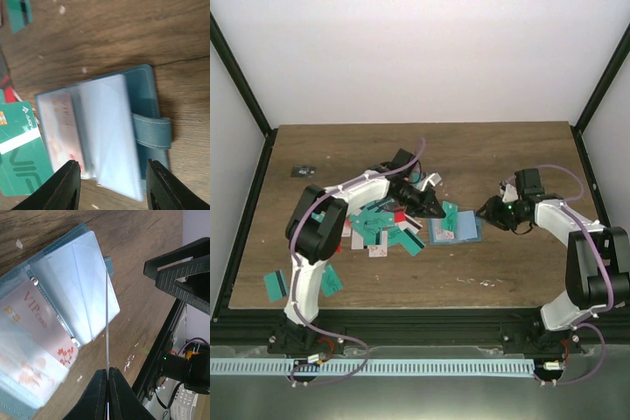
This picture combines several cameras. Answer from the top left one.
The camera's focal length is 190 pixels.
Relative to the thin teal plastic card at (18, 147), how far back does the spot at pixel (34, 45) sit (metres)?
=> 0.08
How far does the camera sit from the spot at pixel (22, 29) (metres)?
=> 0.24
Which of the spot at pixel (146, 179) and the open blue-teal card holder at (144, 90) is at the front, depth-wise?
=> spot at pixel (146, 179)
